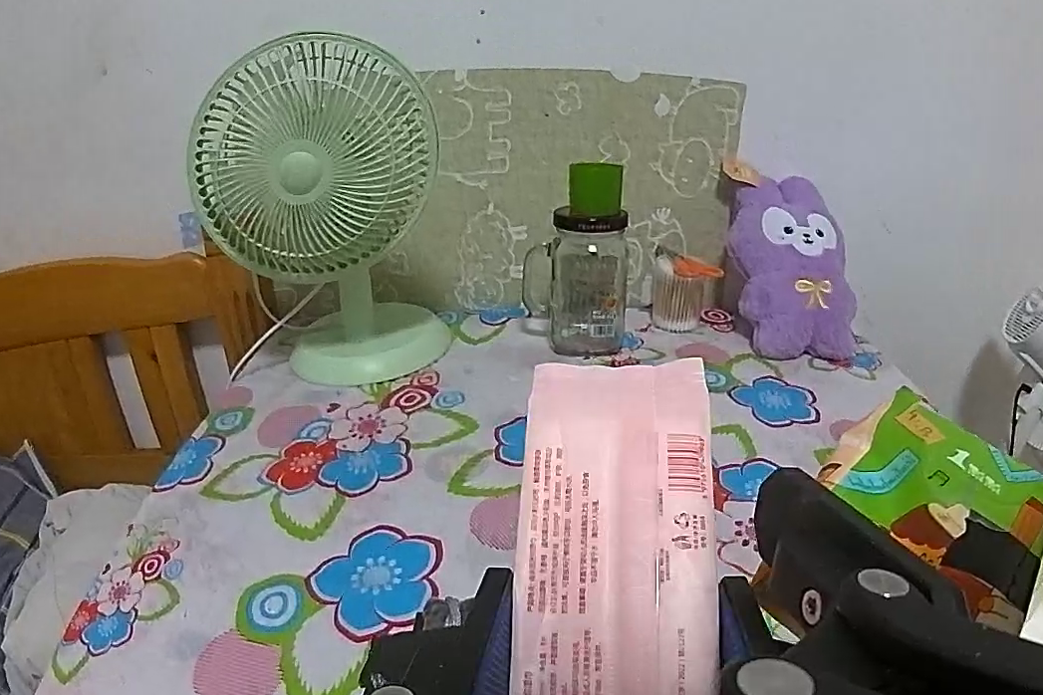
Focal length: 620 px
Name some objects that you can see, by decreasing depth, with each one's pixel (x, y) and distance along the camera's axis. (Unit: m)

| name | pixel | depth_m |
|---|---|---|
| cotton swab container | [682, 285] | 0.639 |
| beige patterned board | [509, 137] | 0.614 |
| purple plush toy | [797, 298] | 0.603 |
| glass mason jar | [582, 298] | 0.573 |
| green desk fan | [313, 155] | 0.387 |

